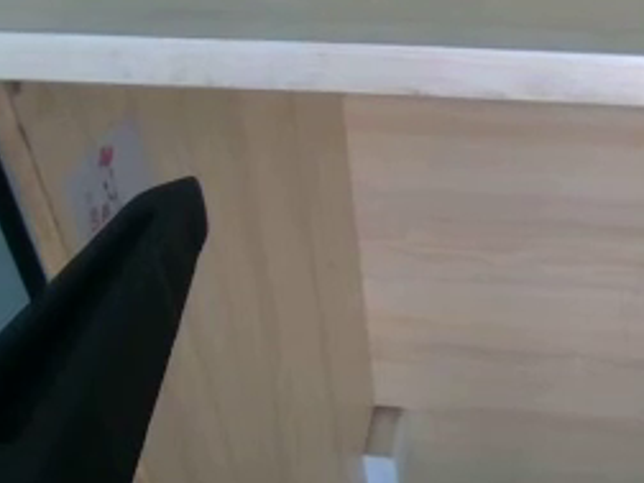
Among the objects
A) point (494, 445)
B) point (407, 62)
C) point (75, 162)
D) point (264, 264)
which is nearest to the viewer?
point (407, 62)

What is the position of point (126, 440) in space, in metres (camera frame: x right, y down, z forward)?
(-0.023, 0.024, 0.106)

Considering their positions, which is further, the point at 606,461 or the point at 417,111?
the point at 606,461

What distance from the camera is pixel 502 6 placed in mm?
306

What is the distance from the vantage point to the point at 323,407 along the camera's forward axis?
82.7 cm

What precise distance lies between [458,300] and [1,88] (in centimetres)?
65.8

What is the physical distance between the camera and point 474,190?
83.9 centimetres

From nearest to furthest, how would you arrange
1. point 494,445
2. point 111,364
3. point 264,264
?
point 111,364
point 264,264
point 494,445

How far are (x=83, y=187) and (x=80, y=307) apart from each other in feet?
1.031

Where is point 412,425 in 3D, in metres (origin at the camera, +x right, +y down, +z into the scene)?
(0.118, 0.240, 1.088)

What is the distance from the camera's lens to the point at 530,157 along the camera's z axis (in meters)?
0.798

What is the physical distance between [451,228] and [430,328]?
0.492 ft

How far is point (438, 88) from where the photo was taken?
0.292 m

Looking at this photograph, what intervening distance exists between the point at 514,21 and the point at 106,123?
213mm

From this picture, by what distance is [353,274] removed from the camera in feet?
2.974

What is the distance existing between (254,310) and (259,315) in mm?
14

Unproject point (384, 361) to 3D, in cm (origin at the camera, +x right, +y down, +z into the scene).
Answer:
(7.6, 14.7, 102.3)

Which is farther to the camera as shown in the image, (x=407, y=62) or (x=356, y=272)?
(x=356, y=272)

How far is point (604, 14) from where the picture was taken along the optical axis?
0.293 m

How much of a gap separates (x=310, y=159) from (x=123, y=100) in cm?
30.8

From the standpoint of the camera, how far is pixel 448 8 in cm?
30.8

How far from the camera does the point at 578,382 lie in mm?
970

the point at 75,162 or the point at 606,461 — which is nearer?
the point at 75,162
